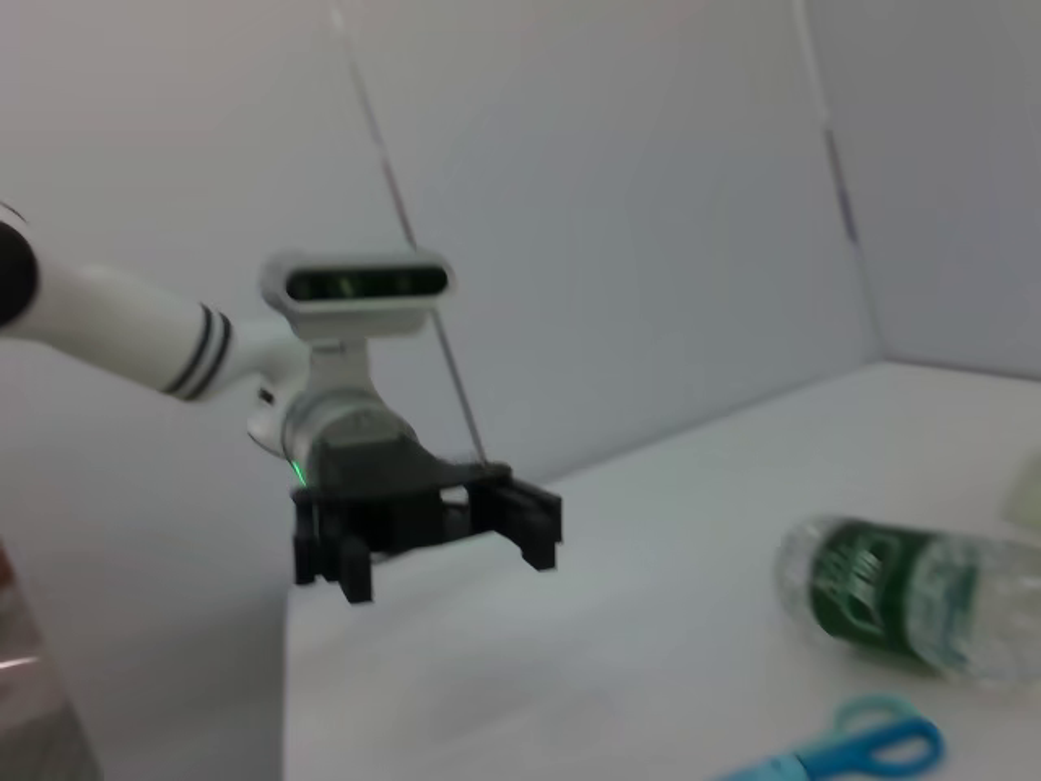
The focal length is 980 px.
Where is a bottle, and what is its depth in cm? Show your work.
Position in the image: (911, 594)
Edges: (902, 660), (922, 528)
Apparent size = √((922 - 902)² + (660 - 528)²) = 134 px
Real size ≈ 6.5 cm
Distance = focal length × real size / apparent size = 980 × 6.5 / 134 = 47.5 cm
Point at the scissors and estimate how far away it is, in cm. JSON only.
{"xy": [844, 747], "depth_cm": 43.1}
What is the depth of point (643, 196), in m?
0.897
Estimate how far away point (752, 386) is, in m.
0.948
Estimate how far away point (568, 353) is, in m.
0.910
